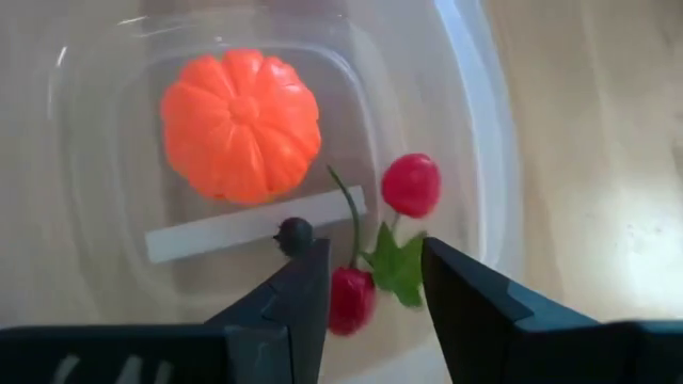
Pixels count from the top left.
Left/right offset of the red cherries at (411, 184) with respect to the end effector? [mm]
right by 17 mm
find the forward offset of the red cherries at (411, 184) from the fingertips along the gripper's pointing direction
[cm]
4.8 cm
